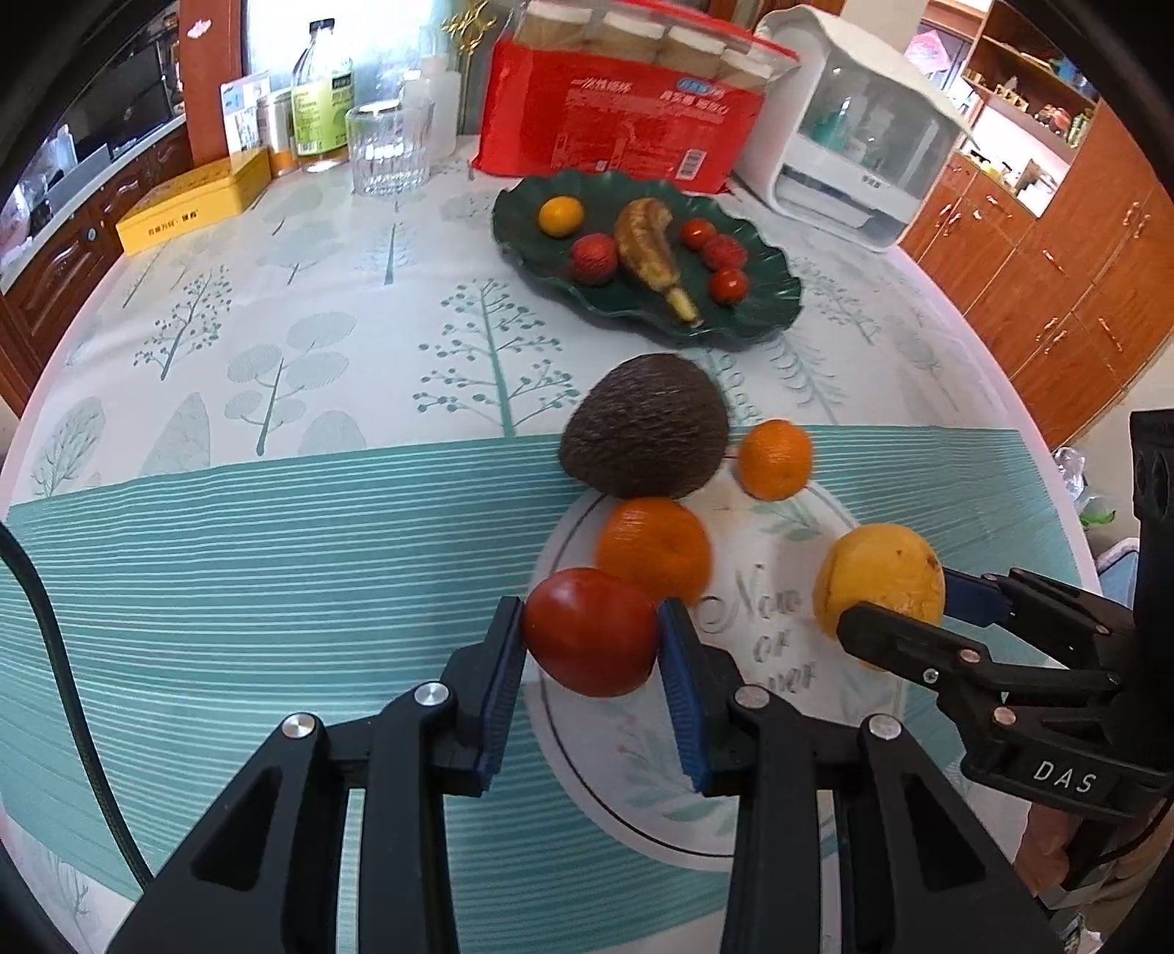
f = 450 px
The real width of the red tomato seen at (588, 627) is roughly 1.4 inches.
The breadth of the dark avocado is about 2.3 inches.
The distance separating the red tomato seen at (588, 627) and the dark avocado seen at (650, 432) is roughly 3.3 inches.
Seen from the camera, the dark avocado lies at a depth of 6.4 inches.
